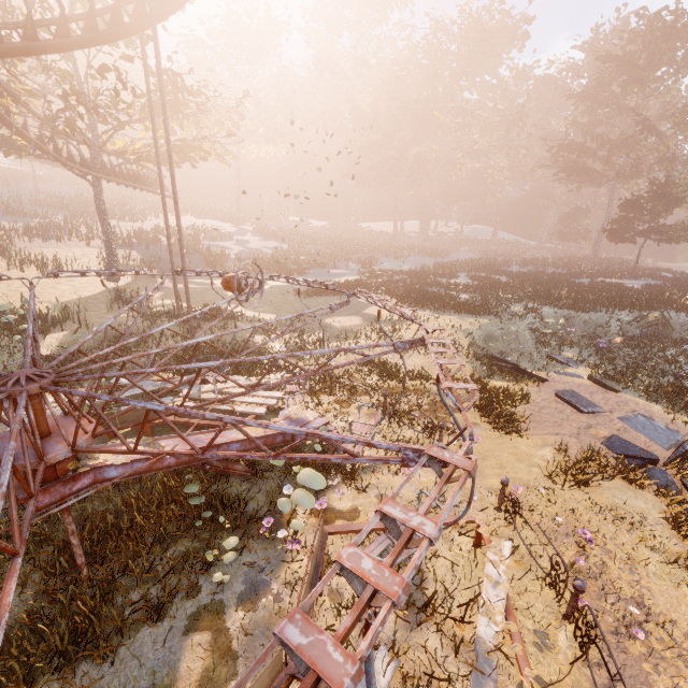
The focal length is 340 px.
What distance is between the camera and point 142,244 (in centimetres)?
3192

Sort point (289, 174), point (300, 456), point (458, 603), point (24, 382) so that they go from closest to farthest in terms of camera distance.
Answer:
point (300, 456)
point (24, 382)
point (458, 603)
point (289, 174)

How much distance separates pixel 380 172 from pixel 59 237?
41.1 m

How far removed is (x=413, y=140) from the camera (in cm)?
5153

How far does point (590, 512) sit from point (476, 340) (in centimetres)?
918

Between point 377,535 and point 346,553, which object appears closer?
point 346,553

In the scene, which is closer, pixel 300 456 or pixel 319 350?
pixel 300 456

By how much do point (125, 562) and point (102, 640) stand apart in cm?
124

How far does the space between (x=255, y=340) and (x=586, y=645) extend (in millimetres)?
13142

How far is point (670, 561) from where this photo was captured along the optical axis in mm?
5863

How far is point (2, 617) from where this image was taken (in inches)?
69.2

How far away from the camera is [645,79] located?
38094 mm

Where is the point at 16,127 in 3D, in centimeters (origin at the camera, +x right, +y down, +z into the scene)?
(-1543, -1021, 1622)

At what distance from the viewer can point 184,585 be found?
5.21 meters

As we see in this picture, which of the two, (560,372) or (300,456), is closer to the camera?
(300,456)

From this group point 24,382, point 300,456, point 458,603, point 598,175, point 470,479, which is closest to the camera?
point 300,456

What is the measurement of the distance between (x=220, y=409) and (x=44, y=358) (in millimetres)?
9760

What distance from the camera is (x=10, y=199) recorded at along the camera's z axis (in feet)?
126

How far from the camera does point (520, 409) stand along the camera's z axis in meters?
11.2

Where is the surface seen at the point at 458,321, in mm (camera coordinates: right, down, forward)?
(5757, -1108, 17297)

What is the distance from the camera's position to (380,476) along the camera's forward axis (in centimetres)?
754

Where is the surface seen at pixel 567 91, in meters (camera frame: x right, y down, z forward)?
(36.54, -41.29, 56.34)

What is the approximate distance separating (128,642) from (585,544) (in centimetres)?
713
